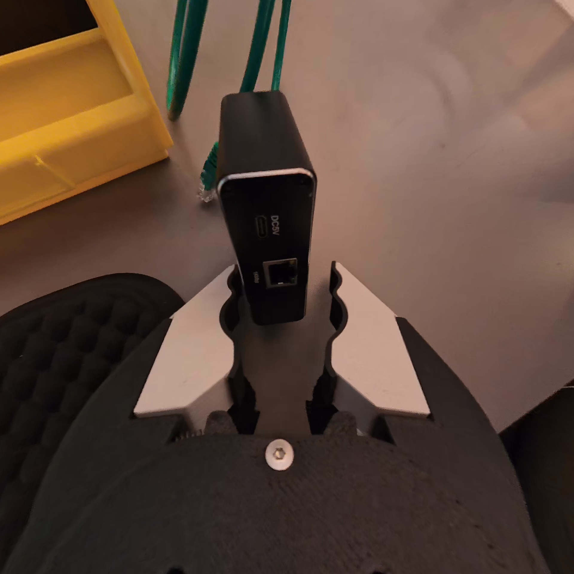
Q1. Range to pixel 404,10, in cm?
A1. 21.8 cm

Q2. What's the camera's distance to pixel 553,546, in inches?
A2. 7.7 in

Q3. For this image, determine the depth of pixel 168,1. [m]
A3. 0.209 m

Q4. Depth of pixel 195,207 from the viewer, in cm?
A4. 17.0 cm

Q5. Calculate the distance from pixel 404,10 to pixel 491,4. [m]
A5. 0.085 m

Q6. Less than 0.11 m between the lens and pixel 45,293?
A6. no

